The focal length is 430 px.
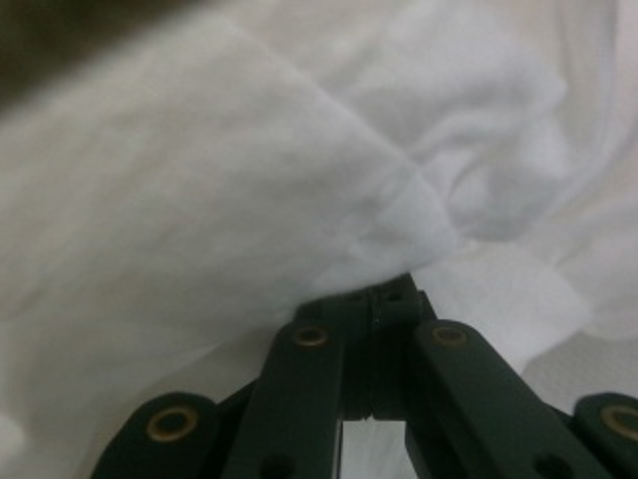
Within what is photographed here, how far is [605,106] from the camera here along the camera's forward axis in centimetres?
17.0

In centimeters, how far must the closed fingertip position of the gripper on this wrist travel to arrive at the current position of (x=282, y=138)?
3.9

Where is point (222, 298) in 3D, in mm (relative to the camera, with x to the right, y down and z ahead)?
(-27, 16, 120)

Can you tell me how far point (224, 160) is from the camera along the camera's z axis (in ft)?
0.374

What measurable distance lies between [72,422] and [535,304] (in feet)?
0.508

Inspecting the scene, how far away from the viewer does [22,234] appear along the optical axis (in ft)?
0.319

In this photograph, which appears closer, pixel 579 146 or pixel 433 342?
pixel 433 342

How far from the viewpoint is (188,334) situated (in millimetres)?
119

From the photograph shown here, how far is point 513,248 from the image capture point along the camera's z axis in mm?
169

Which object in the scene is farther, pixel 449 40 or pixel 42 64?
pixel 449 40

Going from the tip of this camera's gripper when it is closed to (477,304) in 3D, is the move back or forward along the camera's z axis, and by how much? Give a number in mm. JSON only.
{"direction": "forward", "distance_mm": 44}

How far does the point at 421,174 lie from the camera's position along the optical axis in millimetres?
145

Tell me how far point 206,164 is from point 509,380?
0.086 metres

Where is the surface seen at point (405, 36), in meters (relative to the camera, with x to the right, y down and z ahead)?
(0.027, -0.064, 0.136)

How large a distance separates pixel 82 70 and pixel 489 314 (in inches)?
5.85

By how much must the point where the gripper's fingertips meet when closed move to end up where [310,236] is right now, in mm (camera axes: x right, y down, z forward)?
(-11, -8, 11)

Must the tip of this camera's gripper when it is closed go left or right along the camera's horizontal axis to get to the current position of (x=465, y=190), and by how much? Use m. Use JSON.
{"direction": "right", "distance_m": 0.045}

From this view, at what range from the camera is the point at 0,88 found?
9.9 centimetres

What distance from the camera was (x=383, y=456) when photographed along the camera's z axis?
10.1 centimetres

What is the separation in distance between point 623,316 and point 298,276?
0.444 ft

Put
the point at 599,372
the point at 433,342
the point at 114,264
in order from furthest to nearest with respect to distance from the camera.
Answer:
the point at 599,372, the point at 114,264, the point at 433,342

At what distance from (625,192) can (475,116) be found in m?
0.076

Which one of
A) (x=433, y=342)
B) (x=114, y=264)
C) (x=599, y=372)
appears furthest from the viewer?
(x=599, y=372)

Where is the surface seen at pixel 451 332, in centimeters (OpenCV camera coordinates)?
(2.5, 1.7, 8.0)

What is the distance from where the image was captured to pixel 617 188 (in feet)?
0.574

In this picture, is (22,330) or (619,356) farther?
(619,356)

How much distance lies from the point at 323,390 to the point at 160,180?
0.236ft
